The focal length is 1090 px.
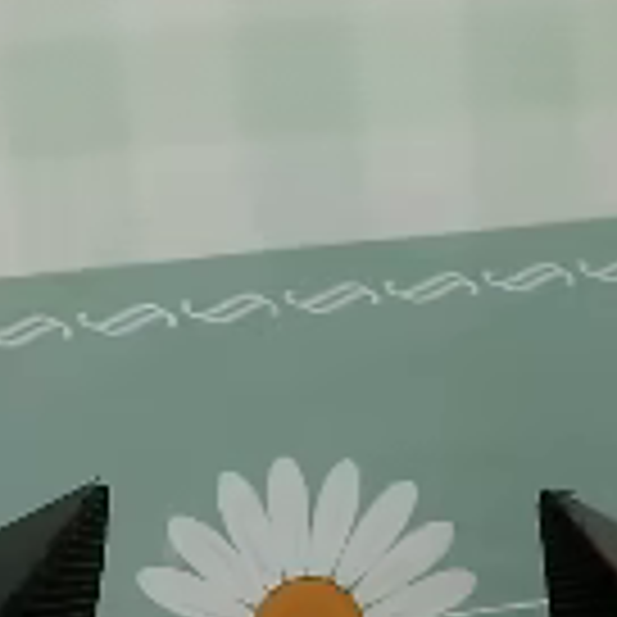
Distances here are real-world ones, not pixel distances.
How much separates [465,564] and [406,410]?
0.057 m

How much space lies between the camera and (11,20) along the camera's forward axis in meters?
0.372

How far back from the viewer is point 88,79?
37.2 centimetres

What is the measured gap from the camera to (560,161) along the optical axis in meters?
0.382

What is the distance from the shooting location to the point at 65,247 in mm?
367

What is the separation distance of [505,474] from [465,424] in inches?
0.88

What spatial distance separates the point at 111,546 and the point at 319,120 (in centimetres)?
16.0

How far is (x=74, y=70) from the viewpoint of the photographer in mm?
372

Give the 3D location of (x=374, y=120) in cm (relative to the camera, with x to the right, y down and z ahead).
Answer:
(2.3, -6.5, 37.9)

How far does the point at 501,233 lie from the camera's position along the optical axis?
37.9cm

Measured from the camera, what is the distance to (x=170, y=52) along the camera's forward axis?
37.5cm

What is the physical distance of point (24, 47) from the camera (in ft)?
1.219

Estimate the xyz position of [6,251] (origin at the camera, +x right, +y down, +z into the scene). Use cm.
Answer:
(-10.0, -1.9, 36.5)

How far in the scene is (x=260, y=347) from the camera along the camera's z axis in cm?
36.9

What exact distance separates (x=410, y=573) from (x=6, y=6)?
0.769ft

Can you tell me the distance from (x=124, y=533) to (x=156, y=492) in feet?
0.056

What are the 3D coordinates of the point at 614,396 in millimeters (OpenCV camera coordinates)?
(107, 31, 377)

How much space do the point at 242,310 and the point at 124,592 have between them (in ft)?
0.333
